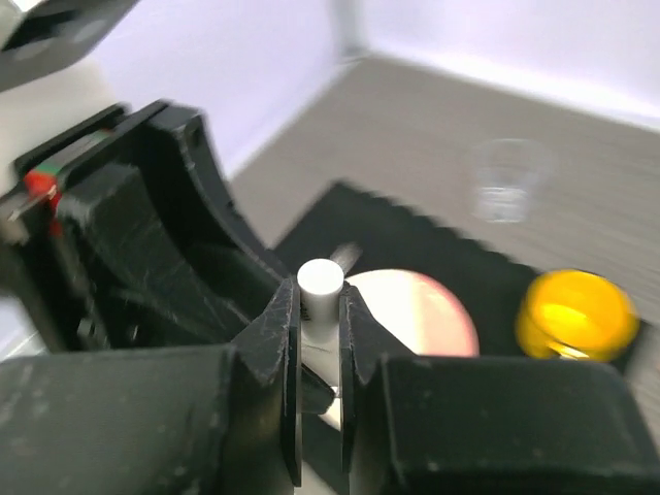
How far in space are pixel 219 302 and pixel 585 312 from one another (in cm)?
44.3

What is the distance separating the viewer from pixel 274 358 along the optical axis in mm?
80

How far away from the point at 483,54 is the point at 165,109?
0.717 meters

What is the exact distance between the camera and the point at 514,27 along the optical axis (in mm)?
647

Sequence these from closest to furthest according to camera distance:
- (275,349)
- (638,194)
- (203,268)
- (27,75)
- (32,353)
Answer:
(275,349)
(27,75)
(203,268)
(638,194)
(32,353)

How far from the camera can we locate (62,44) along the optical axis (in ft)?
0.353

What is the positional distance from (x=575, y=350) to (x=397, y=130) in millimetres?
463

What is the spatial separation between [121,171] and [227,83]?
67.2 cm

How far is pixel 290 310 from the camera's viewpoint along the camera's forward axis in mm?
114

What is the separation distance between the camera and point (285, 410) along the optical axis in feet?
0.228

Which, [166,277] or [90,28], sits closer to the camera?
[90,28]

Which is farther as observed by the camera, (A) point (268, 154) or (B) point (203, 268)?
(A) point (268, 154)

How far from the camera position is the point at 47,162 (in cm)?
11.5

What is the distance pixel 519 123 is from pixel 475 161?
0.109 metres

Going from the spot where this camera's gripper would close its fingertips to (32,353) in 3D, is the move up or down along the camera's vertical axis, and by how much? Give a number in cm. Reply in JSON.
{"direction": "down", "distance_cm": 14.4}

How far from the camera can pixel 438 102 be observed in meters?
0.729

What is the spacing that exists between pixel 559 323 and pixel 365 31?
0.689 metres

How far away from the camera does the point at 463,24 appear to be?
0.696 meters

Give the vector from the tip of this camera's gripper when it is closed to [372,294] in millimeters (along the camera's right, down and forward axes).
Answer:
(57, 44, 383)

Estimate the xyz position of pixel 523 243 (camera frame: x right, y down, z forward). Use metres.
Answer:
(0.257, -0.004, 0.539)

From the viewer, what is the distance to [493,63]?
71.5 centimetres

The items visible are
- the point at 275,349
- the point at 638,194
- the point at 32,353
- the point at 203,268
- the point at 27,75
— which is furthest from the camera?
the point at 32,353

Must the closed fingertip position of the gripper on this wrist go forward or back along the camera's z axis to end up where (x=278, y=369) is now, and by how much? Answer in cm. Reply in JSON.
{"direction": "back", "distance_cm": 7.8}

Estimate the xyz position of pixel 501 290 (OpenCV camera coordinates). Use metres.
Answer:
(0.213, 0.054, 0.505)

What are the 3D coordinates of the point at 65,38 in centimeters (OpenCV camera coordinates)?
(-7.0, -5.5, 10.5)

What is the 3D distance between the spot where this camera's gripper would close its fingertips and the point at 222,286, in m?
0.049

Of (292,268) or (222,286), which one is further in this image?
(292,268)
